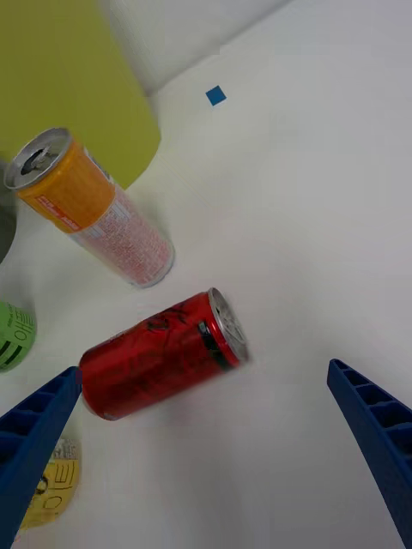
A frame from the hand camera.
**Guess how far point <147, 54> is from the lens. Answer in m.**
That's 0.447 m.

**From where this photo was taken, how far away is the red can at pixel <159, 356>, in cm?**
About 19.5 cm from the camera.

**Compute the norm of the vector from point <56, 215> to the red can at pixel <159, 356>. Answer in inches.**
Around 4.3 in, point to point.

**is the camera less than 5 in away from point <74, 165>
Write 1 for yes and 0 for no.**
0

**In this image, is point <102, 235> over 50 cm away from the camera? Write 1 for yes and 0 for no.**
0

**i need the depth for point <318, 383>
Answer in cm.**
Roughly 20.3 cm from the viewpoint.

